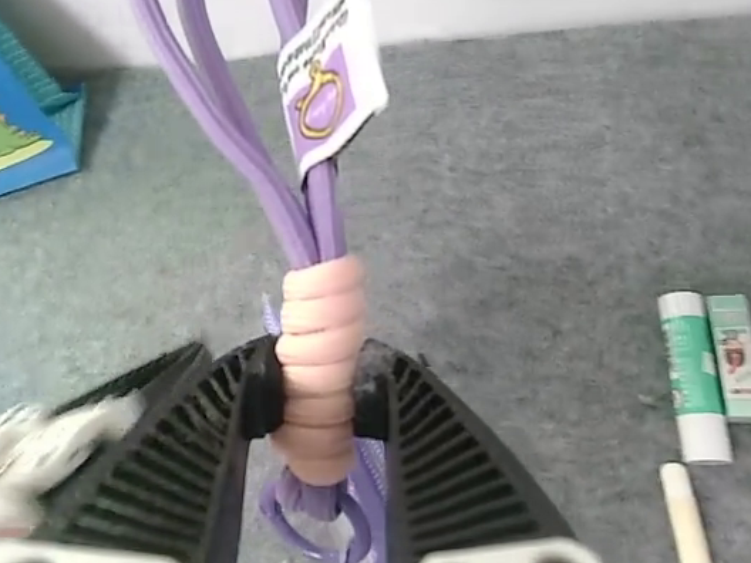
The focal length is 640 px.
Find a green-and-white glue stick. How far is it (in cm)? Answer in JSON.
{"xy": [694, 384], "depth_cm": 29.8}
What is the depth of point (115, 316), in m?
0.444
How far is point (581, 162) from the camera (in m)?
0.373
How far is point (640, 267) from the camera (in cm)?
33.9
